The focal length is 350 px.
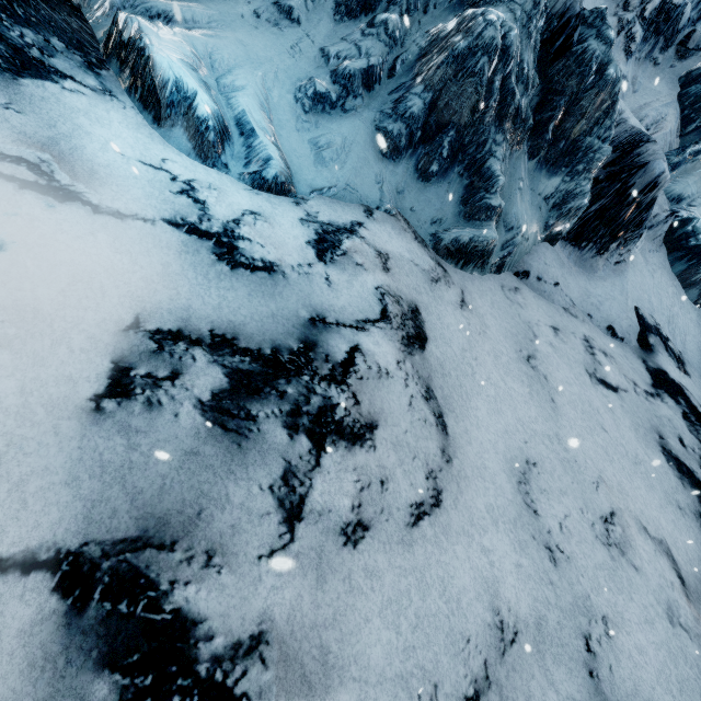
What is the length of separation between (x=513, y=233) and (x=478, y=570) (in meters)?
7.03

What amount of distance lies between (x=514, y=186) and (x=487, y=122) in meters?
1.64

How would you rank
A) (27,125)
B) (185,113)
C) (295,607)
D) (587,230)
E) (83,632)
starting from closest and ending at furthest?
1. (83,632)
2. (295,607)
3. (27,125)
4. (185,113)
5. (587,230)

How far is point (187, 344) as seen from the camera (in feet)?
11.6

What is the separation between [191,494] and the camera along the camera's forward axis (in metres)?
2.79

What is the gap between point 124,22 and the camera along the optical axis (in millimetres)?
4980

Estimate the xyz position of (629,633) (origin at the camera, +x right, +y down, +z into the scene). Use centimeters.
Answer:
(339, 345, 427)

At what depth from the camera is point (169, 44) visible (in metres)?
5.02

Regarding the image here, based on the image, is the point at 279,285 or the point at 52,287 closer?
the point at 52,287

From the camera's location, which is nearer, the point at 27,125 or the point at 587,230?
the point at 27,125

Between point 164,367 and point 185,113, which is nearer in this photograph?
point 164,367

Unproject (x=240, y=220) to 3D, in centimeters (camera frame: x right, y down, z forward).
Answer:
(-149, -176, 475)

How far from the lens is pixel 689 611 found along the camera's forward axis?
498 cm

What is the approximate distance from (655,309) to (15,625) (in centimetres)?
1557

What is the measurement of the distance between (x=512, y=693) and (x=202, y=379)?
13.7ft

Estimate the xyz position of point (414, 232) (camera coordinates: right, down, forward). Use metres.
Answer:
(1.26, -2.32, 6.91)

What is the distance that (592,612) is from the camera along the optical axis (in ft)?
13.8

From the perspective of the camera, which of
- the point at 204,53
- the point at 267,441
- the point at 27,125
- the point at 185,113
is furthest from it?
the point at 204,53

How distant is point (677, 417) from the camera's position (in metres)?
8.36

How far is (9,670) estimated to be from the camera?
2.03 meters

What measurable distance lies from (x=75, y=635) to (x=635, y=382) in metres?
10.8

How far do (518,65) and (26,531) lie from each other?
1000cm

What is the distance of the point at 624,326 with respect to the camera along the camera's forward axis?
33.2ft
